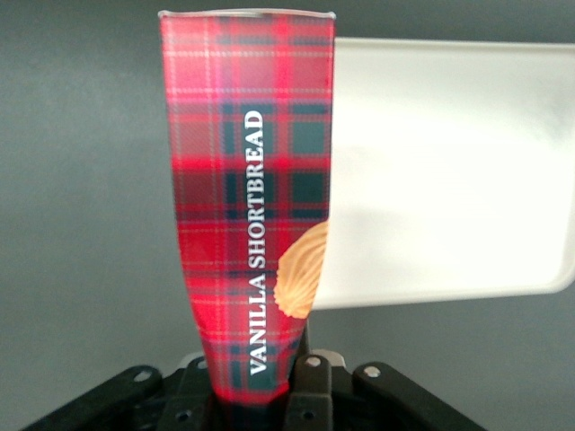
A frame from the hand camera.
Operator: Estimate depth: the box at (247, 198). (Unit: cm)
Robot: 9.0 cm.
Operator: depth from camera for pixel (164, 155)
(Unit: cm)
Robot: 33.5 cm.
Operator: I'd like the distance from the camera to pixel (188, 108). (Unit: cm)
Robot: 8.4 cm.
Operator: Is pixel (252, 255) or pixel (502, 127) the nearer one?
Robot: Pixel (252, 255).
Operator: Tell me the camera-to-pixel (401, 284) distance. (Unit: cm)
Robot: 38.7 cm.
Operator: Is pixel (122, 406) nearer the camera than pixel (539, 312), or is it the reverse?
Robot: Pixel (122, 406).
